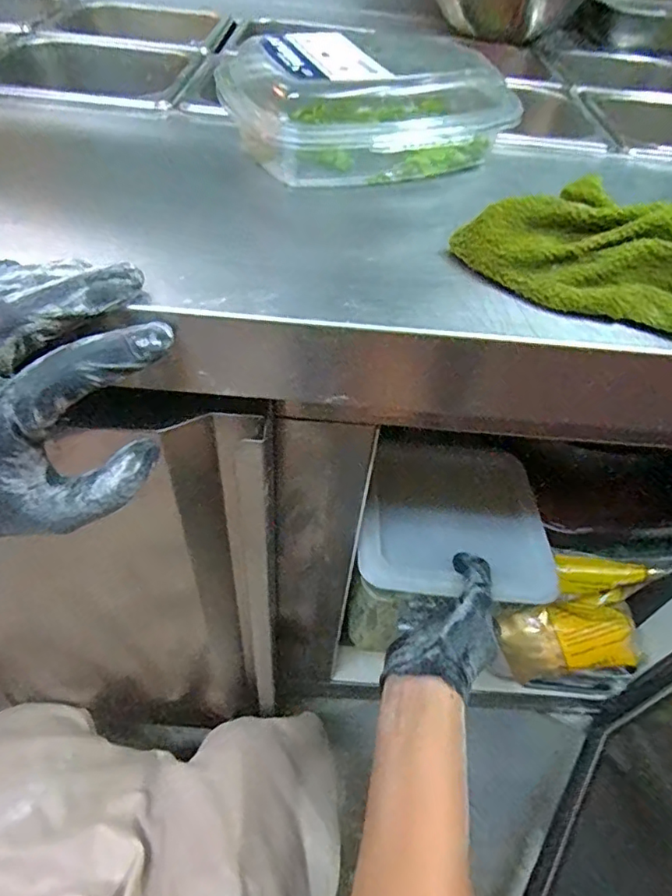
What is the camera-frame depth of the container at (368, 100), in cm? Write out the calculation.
Edge pixels: (218, 100), (521, 102)
True size across the view: about 20.7 cm
Apparent size = sqrt((521 - 218)^2 + (102 - 100)^2) = 303 px
Focal length: about 540 px
Distance from the camera = focal length * true size / apparent size = 540 * 20.7 / 303 = 36.9 cm
